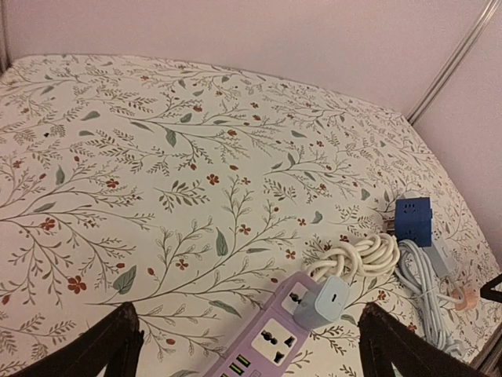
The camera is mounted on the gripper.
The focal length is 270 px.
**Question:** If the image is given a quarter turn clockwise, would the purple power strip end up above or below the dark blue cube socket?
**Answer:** Above.

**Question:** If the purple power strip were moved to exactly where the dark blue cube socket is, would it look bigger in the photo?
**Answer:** No.

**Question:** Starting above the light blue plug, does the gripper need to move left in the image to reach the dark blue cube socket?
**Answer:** No.

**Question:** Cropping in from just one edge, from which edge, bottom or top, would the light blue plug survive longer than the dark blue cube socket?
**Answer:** Top.

